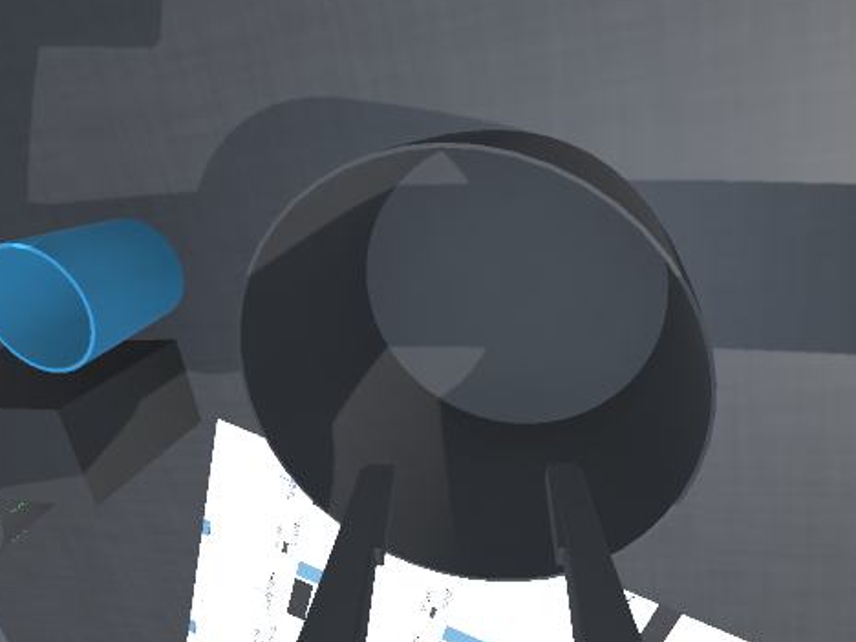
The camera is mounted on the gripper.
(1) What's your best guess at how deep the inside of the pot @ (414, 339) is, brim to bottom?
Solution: approximately 0.076 metres
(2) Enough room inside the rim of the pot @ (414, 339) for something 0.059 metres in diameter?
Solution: yes
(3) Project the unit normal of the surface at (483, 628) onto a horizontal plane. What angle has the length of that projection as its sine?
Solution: approximately 0 degrees
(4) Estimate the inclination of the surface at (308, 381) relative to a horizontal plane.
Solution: approximately 88 degrees
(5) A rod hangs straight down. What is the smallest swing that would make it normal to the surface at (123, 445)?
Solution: approximately 90 degrees
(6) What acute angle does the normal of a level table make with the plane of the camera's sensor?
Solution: approximately 60 degrees
